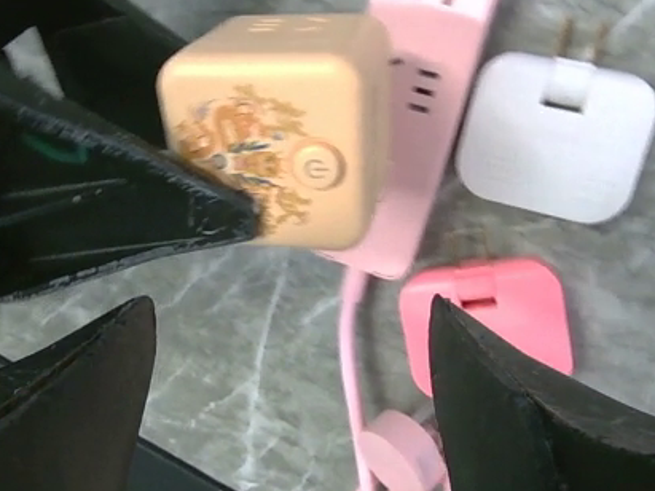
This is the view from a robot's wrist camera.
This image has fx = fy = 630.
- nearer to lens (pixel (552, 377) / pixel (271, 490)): Pixel (552, 377)
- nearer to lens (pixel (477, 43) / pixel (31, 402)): Pixel (31, 402)
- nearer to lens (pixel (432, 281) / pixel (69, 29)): Pixel (69, 29)
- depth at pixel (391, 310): 28.3 centimetres
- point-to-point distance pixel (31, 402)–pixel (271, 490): 25.6 centimetres
